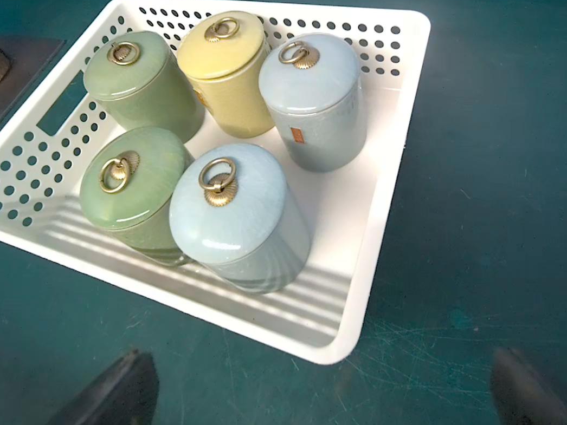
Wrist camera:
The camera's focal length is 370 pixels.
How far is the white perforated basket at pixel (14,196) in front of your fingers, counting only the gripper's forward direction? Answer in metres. 0.22 m
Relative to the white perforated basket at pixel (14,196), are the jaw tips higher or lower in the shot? lower
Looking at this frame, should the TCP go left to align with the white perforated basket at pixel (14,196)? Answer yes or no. yes
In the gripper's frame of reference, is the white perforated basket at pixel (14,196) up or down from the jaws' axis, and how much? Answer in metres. down: 0.07 m
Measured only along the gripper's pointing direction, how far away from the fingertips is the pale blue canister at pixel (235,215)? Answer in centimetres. 13 cm
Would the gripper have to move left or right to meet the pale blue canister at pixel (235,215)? left
